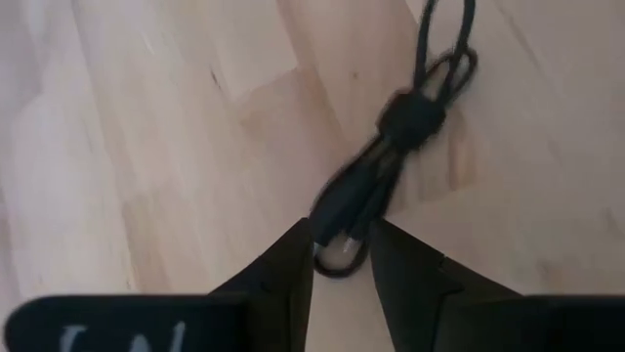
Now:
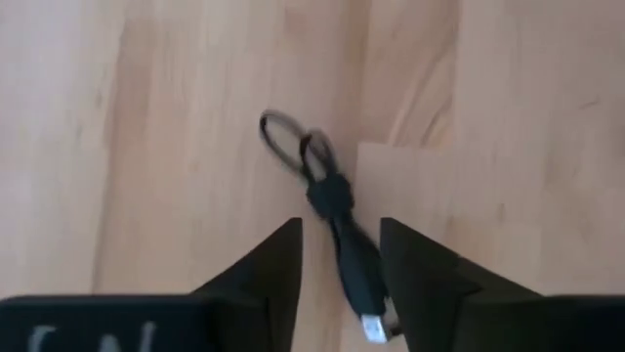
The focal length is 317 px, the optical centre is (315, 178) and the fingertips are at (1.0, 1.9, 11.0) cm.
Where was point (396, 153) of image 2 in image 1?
[425, 210]
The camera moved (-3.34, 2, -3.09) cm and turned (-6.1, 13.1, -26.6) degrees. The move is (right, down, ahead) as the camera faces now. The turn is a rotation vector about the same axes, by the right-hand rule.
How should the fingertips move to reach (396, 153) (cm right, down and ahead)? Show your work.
In image 1: (425, 210)
Lens distortion: small
With the camera's turn undone = (425, 210) rotated by (6.1, -13.1, 26.6) degrees = (333, 204)
Parallax in x = 333 - 396 = -63 px
Pixels from centre = 333 - 315 = 18 px
Depth = (focal length * move right - pixels from centre * move ahead) / parallax = (317 * (-3.34) - 18 * (-3.09)) / (-63) = (-1058.78 - (-55.62)) / (-63) = -1003.16 / (-63) = 15.9 cm
Right of the camera = (x - centre x) * depth / focal length = (396 - 315) * 15.9 / 317 = 4.1 cm
Down from the camera = (y - centre y) * depth / focal length = (153 - 178) * 15.9 / 317 = -1.3 cm
From the fingertips = (right, down, depth) - fingertips = (4.1, -1.3, 15.9) - (1.0, 1.9, 11.0) = (3.1, -3.2, 4.9) cm
Between the fingers? no
